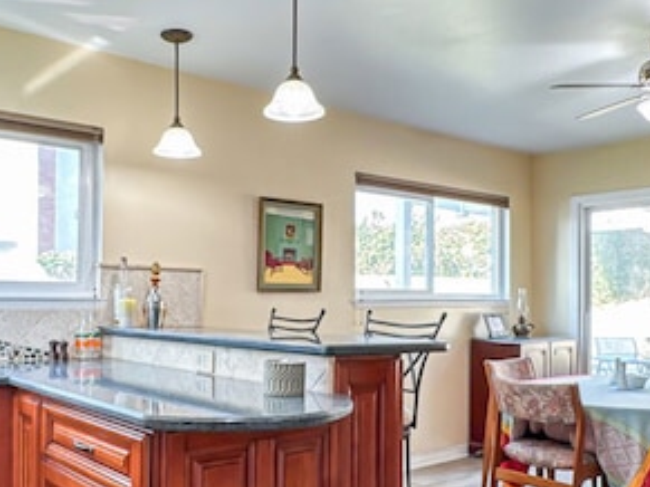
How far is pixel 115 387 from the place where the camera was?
86.7 inches

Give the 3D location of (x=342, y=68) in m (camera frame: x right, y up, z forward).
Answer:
(0.08, 0.91, 3.72)

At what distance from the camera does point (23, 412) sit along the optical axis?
2426 millimetres

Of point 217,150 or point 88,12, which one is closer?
point 88,12

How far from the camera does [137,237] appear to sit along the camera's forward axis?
350 centimetres

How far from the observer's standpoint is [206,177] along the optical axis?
3824 mm

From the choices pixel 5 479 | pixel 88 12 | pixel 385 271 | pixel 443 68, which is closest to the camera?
pixel 5 479

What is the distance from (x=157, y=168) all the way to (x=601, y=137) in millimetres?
3370

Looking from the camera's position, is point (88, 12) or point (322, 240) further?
point (322, 240)

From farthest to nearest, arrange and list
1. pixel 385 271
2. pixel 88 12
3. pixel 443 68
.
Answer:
pixel 385 271
pixel 443 68
pixel 88 12

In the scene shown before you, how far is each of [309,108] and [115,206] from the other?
1.40 m

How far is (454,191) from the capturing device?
5.31 metres

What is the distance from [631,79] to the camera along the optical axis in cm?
396

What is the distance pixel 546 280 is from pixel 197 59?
3581mm

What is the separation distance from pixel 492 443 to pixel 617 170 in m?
2.82

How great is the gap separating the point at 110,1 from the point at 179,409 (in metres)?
1.87

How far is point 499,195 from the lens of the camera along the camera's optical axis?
5674 millimetres

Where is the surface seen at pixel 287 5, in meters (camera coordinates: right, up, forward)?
(-0.16, 0.97, 2.93)

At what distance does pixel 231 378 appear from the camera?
2390mm

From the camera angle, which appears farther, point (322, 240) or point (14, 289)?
point (322, 240)

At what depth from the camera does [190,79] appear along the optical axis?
3779 mm

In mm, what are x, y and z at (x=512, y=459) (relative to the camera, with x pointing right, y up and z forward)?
(914, -1060, 3394)

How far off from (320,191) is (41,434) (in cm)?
251
